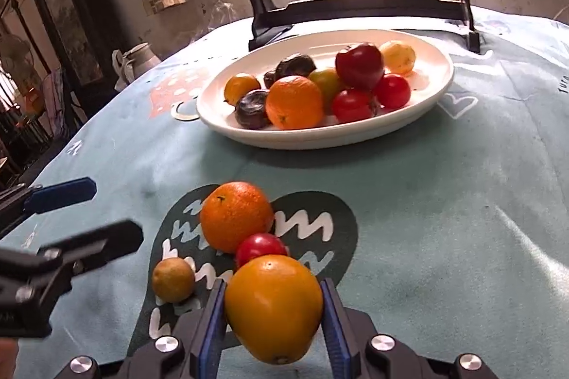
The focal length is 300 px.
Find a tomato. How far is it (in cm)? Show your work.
Pixel: (261, 247)
Edge pixels: (234, 256), (281, 241)
Size in the image = sqrt((281 - 234)**2 + (256 - 241)**2) = 49 px
True size ~ 2.6 cm
Distance = focal length * true size / size in the image = 300 * 2.6 / 49 = 15.9 cm
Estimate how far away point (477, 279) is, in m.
0.123
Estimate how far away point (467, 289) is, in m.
0.122
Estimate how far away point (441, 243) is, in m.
0.144
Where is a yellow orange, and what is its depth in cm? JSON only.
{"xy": [273, 307], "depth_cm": 9.5}
